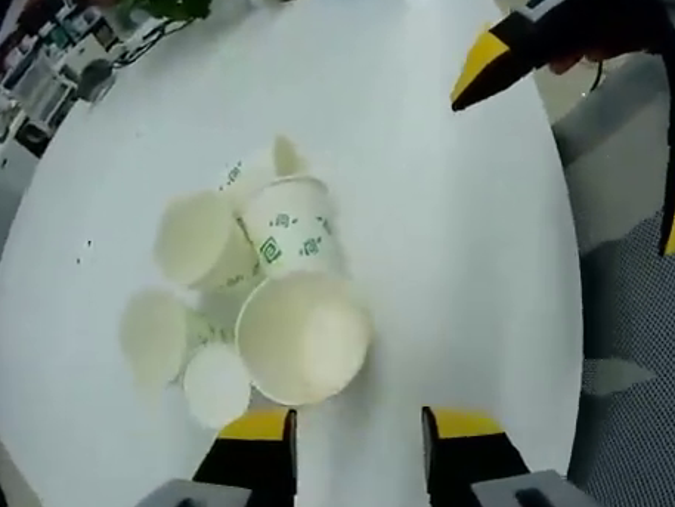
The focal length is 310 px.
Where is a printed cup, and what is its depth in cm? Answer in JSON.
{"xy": [163, 331], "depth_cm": 17.9}
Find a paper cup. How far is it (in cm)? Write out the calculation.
Position in the image: (305, 324)
Edge pixels: (276, 278), (333, 393)
Apparent span = sqrt((333 - 276)**2 + (393 - 278)**2) = 128 px
True span ~ 7.1 cm
Depth = focal length * true span / apparent span = 310 * 7.1 / 128 = 17.2 cm
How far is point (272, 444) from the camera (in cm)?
8.3
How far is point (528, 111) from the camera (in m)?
0.296
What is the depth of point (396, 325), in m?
0.240
